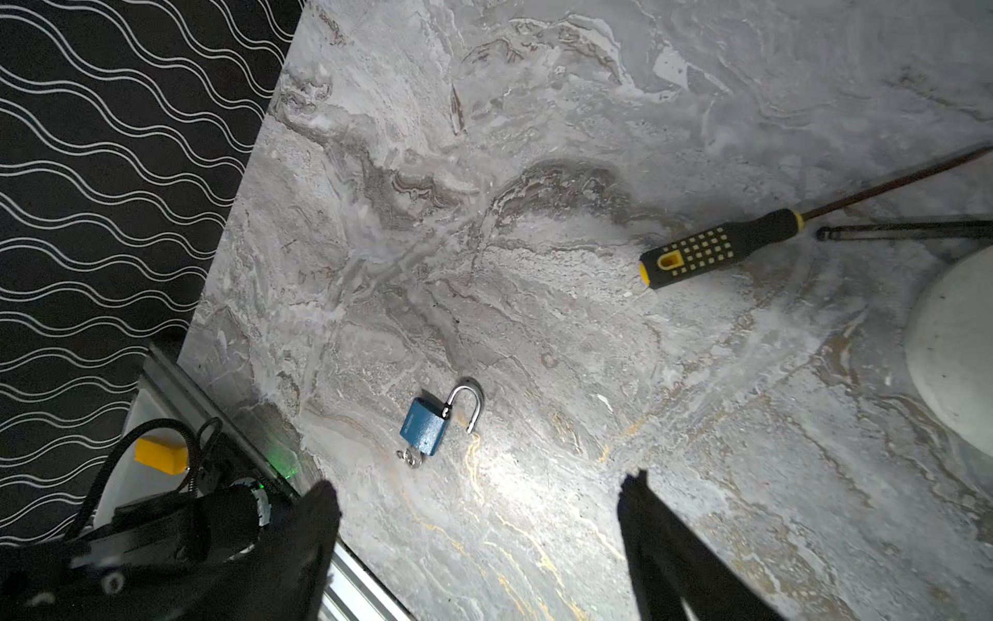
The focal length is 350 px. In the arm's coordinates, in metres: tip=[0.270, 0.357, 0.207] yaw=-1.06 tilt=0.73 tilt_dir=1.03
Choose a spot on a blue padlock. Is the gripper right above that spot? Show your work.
Blue padlock: pixel (425, 423)
Spot straight below the gripper: (577, 406)
Gap right in the picture ≈ -0.130 m
Gap up in the picture ≈ -0.018 m
Picture right, in the arm's axes = (cos(yaw), sin(yaw)) = (cos(-1.06), sin(-1.06)) = (0.489, -0.872)
Picture up, in the arm's axes = (-sin(yaw), cos(yaw)) = (0.872, 0.489)
Move = gap right · picture right + gap up · picture up = -0.130 · (0.489, -0.872) + (-0.018) · (0.872, 0.489) = (-0.079, 0.105) m
Goal = tip + move = (0.270, 0.357) + (-0.079, 0.105) = (0.191, 0.462) m
Length of the move = √((-0.079)² + 0.105²) = 0.131 m
Lined up (within 0.02 m)? 0.131 ≥ 0.02, so no
